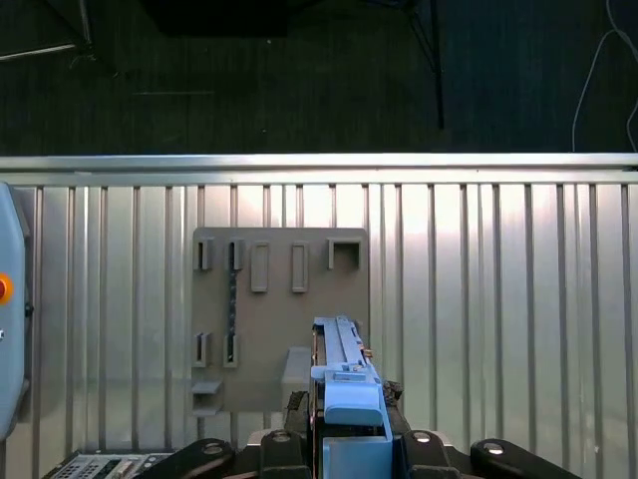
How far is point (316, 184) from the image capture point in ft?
1.565

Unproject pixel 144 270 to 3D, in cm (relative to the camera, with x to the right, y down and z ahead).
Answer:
(-20.8, 3.1, 47.2)

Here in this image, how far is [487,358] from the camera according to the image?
47.2 cm

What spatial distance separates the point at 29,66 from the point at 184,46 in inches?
20.47

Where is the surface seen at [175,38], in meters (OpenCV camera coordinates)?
(-0.470, -0.685, 1.299)

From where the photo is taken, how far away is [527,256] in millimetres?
476

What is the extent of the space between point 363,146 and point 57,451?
3.624ft

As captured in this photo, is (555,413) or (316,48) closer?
(555,413)

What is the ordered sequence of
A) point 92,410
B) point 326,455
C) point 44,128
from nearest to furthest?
point 326,455 < point 92,410 < point 44,128

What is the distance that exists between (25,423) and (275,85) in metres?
1.131

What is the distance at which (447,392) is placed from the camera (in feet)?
1.548

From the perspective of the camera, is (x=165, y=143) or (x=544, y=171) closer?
(x=544, y=171)

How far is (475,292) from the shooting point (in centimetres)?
47.4

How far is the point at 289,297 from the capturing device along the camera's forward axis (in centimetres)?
46.1

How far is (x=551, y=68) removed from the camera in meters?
1.314

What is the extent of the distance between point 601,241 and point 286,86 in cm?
106.9

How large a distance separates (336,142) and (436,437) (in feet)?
4.083

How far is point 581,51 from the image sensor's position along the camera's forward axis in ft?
4.334

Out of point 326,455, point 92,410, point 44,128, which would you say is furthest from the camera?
point 44,128

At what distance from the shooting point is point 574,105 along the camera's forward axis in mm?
1312

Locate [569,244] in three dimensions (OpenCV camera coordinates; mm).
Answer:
(306, 0, 476)

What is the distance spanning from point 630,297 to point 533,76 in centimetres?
110.2

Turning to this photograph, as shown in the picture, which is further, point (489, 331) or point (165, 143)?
point (165, 143)
